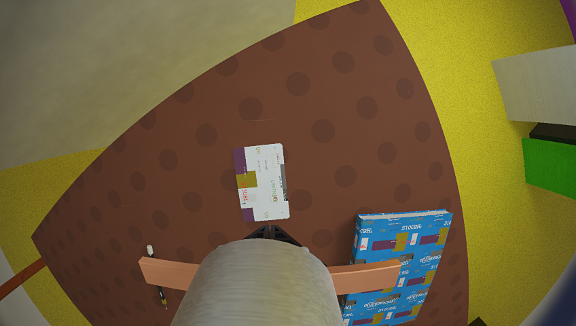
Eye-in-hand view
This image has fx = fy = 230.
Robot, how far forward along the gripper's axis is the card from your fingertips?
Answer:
4.1 in
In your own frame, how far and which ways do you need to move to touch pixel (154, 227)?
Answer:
6.4 in to the left, 2.5 in down, 4.0 in forward
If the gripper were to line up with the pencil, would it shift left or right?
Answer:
left
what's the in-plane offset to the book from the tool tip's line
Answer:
7.2 in to the right, 4.0 in down
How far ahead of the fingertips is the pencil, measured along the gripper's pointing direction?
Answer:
3.5 in
